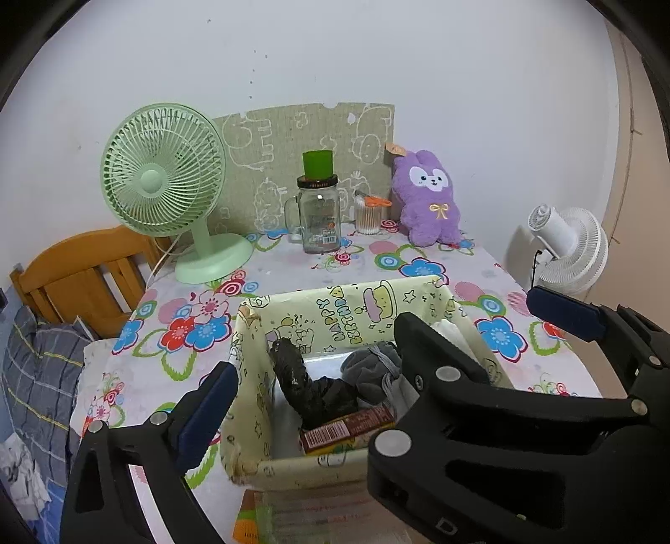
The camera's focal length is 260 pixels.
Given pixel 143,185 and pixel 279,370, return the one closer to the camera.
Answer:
Pixel 279,370
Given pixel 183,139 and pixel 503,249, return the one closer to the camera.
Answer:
Pixel 183,139
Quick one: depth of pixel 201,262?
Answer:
17.5 inches
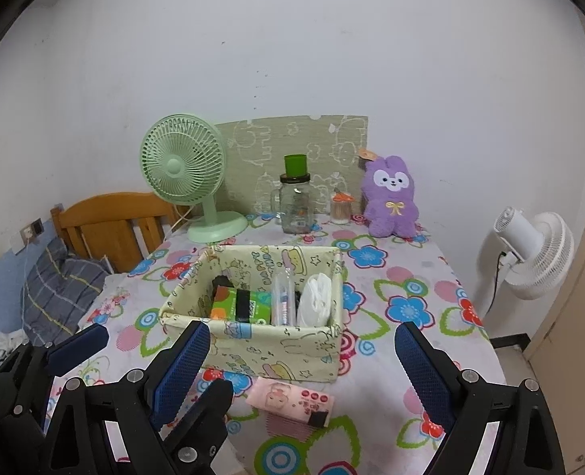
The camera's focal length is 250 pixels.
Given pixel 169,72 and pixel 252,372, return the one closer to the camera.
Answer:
Pixel 252,372
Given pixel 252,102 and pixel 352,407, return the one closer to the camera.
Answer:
Pixel 352,407
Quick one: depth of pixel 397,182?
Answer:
21.8 inches
